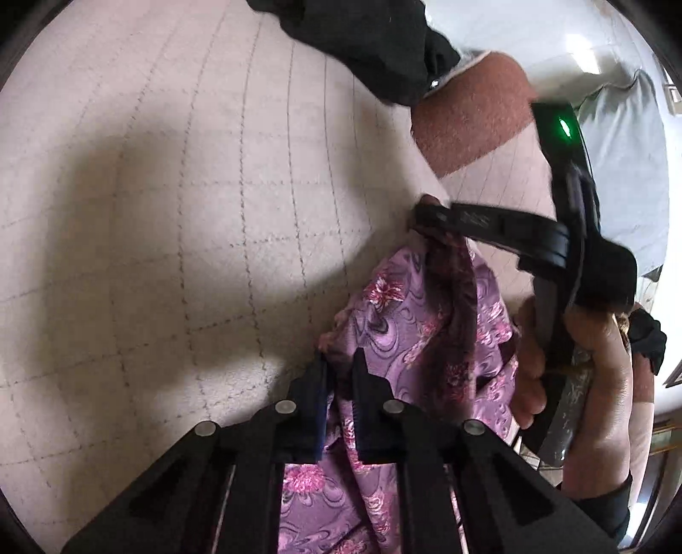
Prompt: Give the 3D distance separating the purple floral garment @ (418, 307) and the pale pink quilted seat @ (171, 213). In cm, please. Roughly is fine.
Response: 16 cm

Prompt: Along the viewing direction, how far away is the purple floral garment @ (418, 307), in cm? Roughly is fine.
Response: 18 cm

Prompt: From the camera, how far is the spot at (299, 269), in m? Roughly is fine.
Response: 0.13 m

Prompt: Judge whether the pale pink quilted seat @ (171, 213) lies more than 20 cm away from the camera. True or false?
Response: false

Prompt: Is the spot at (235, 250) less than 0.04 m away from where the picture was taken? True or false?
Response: false

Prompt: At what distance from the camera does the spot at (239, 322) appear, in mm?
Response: 102 mm

